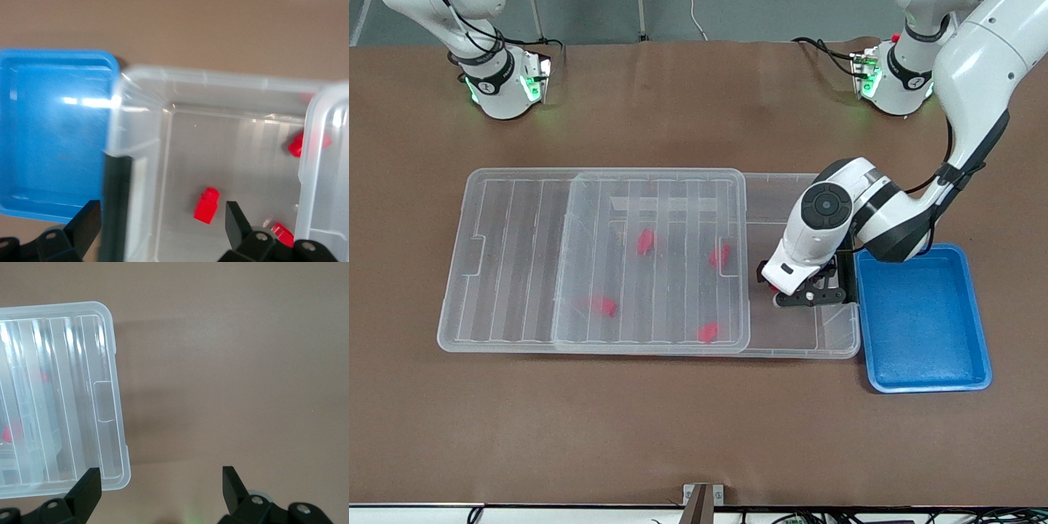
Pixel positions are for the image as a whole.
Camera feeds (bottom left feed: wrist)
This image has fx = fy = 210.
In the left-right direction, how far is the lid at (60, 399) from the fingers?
Left by 9.5 in

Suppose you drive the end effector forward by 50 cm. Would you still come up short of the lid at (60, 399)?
No

